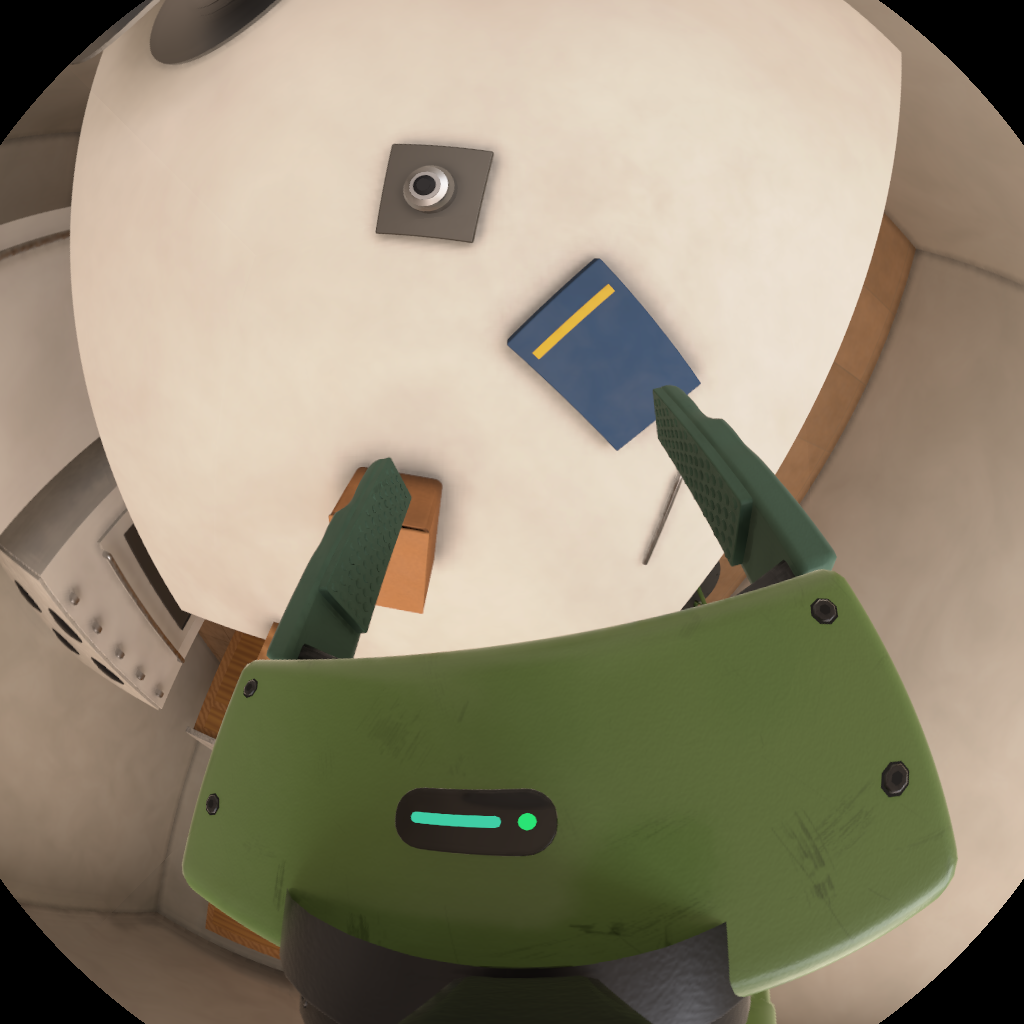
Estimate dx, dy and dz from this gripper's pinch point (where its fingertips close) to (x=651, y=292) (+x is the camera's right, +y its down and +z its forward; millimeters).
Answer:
(143, -206, 192)

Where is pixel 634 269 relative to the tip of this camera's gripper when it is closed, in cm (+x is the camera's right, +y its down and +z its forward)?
(12.2, -22.4, 17.8)

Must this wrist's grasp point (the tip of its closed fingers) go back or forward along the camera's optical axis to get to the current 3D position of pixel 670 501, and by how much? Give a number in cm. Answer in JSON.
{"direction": "forward", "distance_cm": 35.3}

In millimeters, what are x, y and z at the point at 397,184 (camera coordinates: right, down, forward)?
(-109, -313, 256)

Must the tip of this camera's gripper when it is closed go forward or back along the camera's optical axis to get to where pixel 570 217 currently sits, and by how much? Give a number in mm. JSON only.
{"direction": "forward", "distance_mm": 148}

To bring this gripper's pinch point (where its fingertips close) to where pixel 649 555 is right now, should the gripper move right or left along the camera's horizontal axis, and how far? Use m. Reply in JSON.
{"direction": "right", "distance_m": 0.210}

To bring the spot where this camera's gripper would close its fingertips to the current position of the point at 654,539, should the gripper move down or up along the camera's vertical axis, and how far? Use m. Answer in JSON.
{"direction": "down", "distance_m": 0.067}

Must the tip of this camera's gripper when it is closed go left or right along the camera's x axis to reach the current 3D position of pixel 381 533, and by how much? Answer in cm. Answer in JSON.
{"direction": "left", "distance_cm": 5.0}

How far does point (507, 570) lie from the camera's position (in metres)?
0.597

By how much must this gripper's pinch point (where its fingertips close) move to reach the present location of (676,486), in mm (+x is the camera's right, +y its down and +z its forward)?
(219, -9, 337)

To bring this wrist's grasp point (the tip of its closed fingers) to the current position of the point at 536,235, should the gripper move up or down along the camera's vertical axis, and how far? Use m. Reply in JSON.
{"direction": "up", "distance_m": 0.247}

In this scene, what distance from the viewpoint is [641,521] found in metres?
0.532

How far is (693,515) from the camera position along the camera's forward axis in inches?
20.62

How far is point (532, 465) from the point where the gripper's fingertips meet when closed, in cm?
33.4

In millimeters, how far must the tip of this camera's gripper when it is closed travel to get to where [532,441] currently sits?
317

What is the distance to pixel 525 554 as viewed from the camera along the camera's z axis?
22.60 inches

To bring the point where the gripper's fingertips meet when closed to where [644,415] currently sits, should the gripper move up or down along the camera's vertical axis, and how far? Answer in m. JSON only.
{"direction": "up", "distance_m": 0.084}

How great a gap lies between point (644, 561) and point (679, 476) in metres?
0.161
